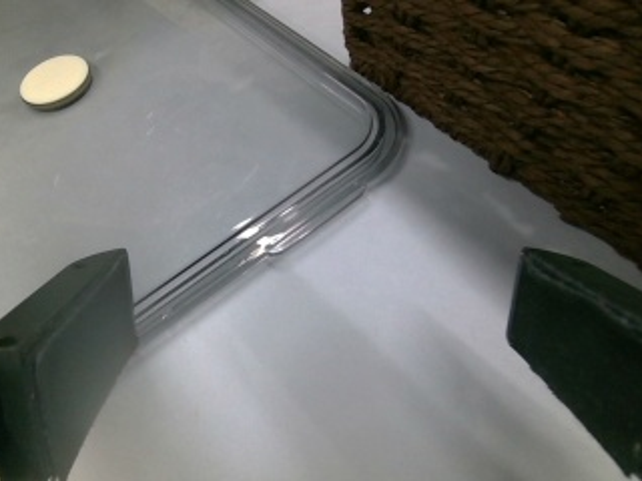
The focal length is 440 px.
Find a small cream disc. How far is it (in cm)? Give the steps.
Pixel: (57, 83)
Endpoints: (23, 99), (87, 66)
Apparent size = √((87 − 23)² + (99 − 66)²) = 72 px
Real size ≈ 3.4 cm
Depth = focal length × real size ÷ apparent size = 440 × 3.4 ÷ 72 = 20.8 cm
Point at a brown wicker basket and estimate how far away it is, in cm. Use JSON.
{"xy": [562, 83], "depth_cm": 11.4}
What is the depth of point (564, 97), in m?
0.12
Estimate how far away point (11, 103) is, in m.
0.22
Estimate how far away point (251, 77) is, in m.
0.20
